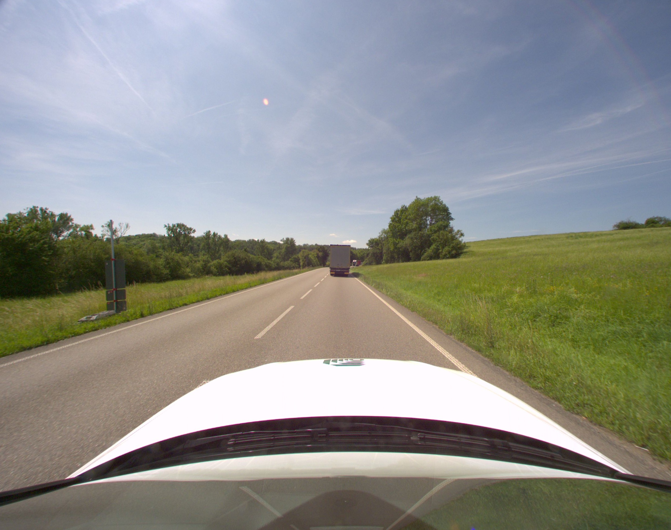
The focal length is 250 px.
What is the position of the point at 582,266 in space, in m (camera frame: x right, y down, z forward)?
(12.25, 0.17, 12.68)

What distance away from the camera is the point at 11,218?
22.5 meters

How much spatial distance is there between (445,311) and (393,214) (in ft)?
242

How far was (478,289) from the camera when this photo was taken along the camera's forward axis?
35.5 feet

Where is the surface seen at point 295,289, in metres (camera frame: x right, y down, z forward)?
(-2.67, 1.51, 14.95)

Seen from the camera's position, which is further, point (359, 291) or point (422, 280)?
point (422, 280)

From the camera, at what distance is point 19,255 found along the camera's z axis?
2239cm

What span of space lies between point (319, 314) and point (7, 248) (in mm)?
33246

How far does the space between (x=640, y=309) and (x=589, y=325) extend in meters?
1.25

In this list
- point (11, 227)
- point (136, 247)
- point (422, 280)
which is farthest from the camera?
point (136, 247)

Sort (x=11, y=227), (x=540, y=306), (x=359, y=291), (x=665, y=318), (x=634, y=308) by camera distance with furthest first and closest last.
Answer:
1. (x=11, y=227)
2. (x=359, y=291)
3. (x=540, y=306)
4. (x=634, y=308)
5. (x=665, y=318)

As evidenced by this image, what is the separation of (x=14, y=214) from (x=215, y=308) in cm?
2893

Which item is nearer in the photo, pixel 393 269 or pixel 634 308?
pixel 634 308

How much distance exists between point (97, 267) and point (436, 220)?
6666 centimetres

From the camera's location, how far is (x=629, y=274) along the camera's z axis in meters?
8.92

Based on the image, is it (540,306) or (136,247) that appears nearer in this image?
(540,306)

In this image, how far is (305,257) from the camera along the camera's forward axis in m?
67.2

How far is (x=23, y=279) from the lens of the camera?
23289 mm

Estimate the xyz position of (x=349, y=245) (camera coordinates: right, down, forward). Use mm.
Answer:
(1117, -2181, 30630)

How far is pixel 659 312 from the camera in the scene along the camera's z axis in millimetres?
4861

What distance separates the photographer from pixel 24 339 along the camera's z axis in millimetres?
4792

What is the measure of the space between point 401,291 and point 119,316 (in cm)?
1098

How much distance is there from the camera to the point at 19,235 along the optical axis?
74.1ft
